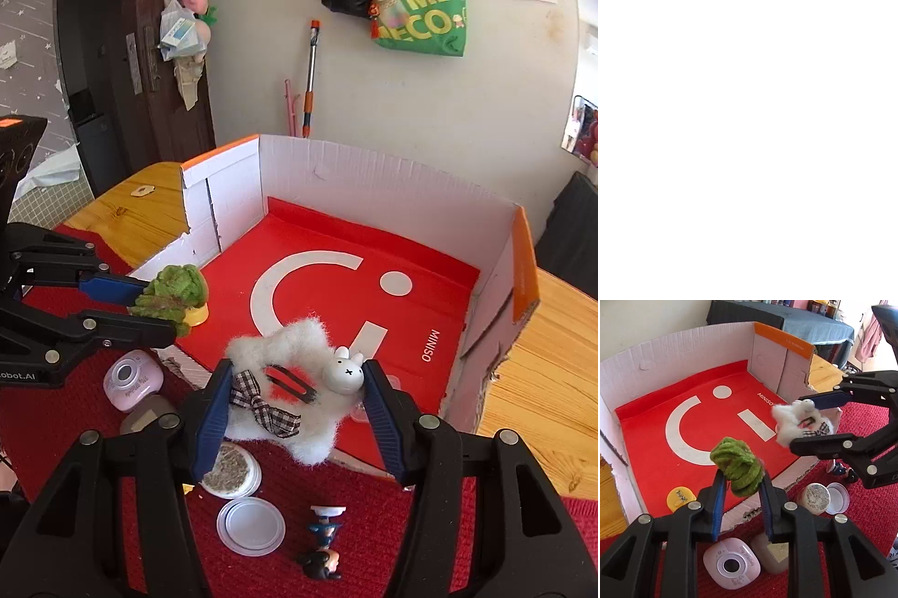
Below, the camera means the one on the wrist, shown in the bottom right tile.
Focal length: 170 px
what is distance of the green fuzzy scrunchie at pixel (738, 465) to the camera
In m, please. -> approximately 0.102 m
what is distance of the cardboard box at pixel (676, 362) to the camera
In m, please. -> approximately 0.228 m
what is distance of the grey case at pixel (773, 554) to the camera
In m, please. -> approximately 0.123 m
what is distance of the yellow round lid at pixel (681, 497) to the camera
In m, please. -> approximately 0.148 m
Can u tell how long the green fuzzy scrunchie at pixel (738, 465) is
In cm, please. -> approximately 4.1 cm
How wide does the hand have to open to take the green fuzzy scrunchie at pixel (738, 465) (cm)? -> approximately 2.3 cm
